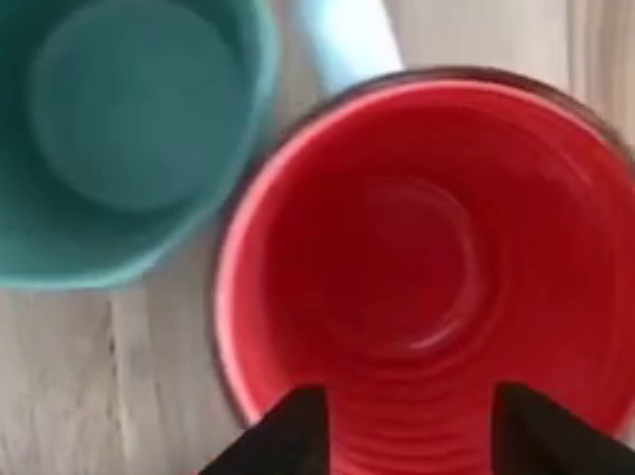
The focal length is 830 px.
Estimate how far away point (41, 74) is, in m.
0.239
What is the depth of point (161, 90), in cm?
24.3
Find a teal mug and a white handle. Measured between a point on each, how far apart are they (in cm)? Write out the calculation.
Teal mug: pixel (34, 26), depth ≈ 22.8 cm
White handle: pixel (344, 21), depth ≈ 23.7 cm
Offset in the image plane ≈ 8.6 cm
Depth offset = 23.7 − 22.8 = 0.9 cm
Straight-line distance = √(offset in the image plane² + depth offset²) = √(8.6² + 0.9²) = 8.6 cm
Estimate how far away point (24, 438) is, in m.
0.256
